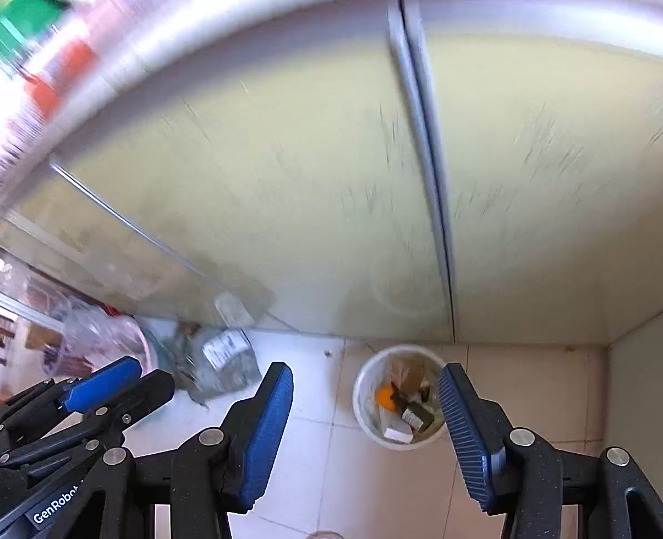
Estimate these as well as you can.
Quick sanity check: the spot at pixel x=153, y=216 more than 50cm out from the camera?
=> Nope.
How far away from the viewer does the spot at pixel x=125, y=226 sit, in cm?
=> 32.7cm.
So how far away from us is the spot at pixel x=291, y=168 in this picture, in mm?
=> 206mm.
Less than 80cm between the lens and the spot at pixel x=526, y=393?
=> Yep.
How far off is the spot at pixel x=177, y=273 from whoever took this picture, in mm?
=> 466mm.
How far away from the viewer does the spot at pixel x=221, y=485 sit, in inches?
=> 2.4in.
